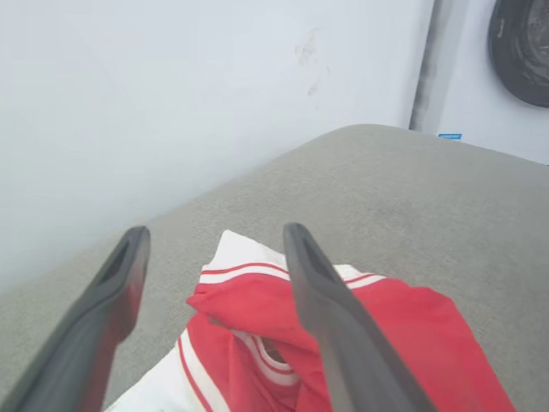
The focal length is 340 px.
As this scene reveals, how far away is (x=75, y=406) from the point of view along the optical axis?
0.181ft

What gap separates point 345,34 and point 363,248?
1.854 feet

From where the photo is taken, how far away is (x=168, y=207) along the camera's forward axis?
2.014ft

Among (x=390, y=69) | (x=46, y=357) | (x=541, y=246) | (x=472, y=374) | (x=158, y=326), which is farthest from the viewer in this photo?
(x=390, y=69)

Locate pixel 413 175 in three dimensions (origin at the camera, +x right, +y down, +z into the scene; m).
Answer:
(0.199, -0.044, 0.512)

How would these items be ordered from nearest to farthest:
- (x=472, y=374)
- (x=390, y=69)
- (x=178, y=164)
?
(x=472, y=374) < (x=178, y=164) < (x=390, y=69)

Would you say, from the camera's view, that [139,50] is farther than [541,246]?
Yes

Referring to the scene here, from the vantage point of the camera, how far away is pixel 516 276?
0.339m

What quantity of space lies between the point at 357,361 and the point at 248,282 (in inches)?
7.57

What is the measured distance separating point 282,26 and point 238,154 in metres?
0.249

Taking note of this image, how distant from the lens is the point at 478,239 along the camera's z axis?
1.254 feet

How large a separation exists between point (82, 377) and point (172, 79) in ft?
1.766

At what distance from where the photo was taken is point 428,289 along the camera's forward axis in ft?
0.939

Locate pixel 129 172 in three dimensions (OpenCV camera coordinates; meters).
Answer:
(-0.238, -0.057, 0.536)

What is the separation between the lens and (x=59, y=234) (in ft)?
1.629

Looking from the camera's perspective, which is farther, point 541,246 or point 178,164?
point 178,164

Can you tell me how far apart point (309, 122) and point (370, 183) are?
332 mm

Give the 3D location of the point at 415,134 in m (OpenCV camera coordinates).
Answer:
(0.264, -0.134, 0.668)

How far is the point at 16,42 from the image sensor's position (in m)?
0.372

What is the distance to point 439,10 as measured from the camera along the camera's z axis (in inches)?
36.90

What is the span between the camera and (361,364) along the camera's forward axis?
0.065 metres

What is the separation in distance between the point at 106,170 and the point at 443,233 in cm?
47.2

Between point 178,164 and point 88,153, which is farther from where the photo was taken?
point 178,164
